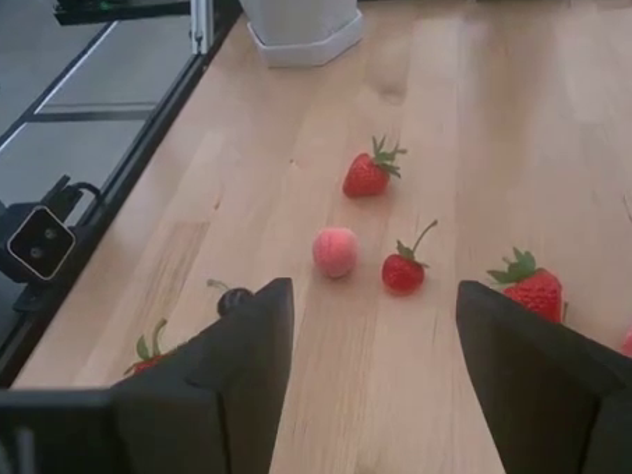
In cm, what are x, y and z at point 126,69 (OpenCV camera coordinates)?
(-104.1, -92.4, 250.9)

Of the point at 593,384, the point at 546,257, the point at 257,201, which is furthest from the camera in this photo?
the point at 257,201

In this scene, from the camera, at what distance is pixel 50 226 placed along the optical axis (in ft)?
1.138

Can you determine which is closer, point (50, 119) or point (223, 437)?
point (223, 437)

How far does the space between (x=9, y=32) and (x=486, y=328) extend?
4.096 metres

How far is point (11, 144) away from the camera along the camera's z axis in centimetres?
220.0

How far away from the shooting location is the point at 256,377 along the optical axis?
79 mm

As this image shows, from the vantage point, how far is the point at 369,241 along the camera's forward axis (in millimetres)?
327

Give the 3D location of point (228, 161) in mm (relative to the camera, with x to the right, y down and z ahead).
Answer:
(-80, -70, 417)

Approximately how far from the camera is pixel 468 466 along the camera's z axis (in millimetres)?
223

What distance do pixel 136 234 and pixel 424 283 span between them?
23.7 centimetres

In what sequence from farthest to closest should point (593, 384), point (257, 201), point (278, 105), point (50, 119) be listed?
1. point (50, 119)
2. point (278, 105)
3. point (257, 201)
4. point (593, 384)

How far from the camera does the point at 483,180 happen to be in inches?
13.51

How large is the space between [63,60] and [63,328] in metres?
2.992

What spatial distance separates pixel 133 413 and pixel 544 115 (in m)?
0.414

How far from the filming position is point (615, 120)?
357mm

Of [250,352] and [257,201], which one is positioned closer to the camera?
[250,352]

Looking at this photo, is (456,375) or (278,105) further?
(278,105)

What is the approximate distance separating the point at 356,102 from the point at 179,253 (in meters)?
0.220

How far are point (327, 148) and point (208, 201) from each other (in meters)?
0.113

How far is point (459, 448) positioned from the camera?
0.751 ft

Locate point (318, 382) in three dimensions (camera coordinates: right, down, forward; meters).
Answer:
(0.002, 0.086, 0.266)

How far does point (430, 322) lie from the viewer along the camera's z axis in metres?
0.278
